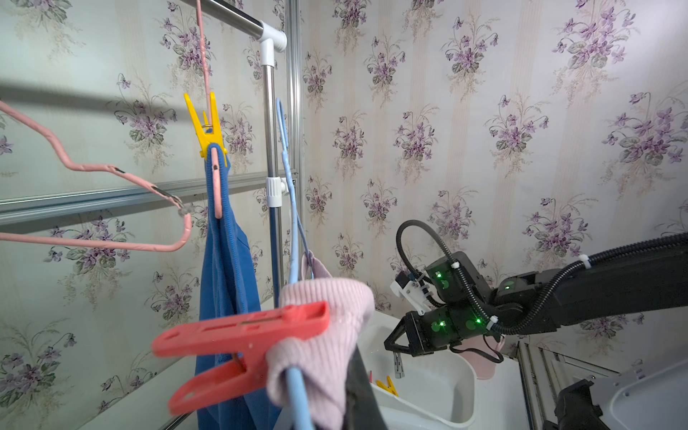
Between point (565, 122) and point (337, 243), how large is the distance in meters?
0.687

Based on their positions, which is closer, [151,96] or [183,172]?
[151,96]

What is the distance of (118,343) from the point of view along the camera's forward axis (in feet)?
1.641

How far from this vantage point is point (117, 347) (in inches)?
19.65

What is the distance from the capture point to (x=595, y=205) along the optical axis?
20.86 inches

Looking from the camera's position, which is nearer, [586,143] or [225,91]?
[586,143]

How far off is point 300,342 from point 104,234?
599mm

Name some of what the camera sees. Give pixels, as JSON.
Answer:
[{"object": "pink hanger", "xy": [203, 56]}, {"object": "red clothespin", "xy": [238, 335]}, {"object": "light-blue hanger", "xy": [287, 167]}]

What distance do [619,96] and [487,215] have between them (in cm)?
32.2

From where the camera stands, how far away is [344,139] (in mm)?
801

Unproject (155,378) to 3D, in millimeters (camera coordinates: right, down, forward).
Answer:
(-404, 343, 528)

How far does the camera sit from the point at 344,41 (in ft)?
2.439

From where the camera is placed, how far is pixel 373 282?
2.756 feet

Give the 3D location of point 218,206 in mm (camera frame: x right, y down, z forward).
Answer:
(-102, -4, 203)

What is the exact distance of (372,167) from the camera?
0.773 m

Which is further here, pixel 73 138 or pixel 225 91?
pixel 225 91

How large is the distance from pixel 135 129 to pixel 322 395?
63.5 centimetres

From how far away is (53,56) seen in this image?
0.392 metres
